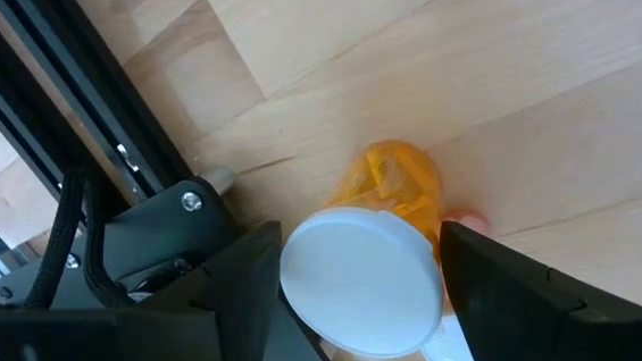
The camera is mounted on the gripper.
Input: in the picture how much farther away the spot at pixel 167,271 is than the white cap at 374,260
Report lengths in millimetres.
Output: 90 millimetres.
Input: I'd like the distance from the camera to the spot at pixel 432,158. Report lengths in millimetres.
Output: 145 millimetres.
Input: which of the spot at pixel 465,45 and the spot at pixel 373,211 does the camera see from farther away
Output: The spot at pixel 465,45.
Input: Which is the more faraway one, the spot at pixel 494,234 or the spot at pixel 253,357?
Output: The spot at pixel 494,234.
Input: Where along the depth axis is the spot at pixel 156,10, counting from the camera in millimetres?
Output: 157 millimetres.
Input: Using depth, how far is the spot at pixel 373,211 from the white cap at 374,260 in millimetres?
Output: 12 millimetres.
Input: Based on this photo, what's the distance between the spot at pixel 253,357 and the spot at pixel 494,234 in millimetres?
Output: 111 millimetres.
